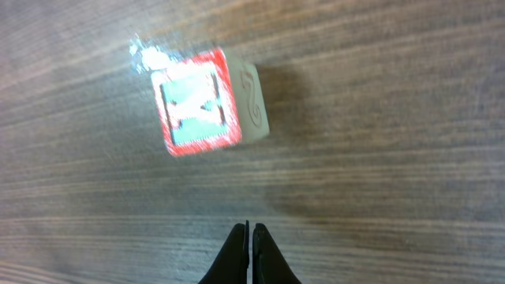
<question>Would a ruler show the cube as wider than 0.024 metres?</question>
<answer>Yep.</answer>
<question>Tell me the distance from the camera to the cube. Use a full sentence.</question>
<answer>The camera sees the cube at a depth of 0.077 metres.</answer>
